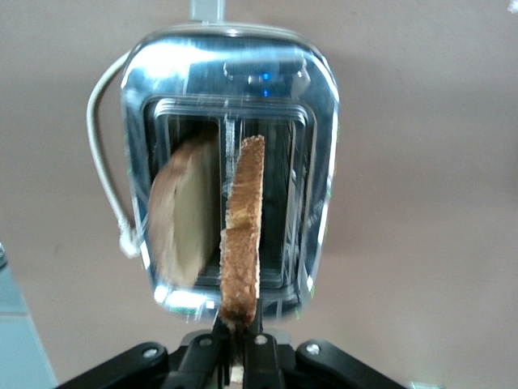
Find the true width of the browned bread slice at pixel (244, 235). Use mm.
17 millimeters
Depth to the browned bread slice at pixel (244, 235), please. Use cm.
13.2 centimeters
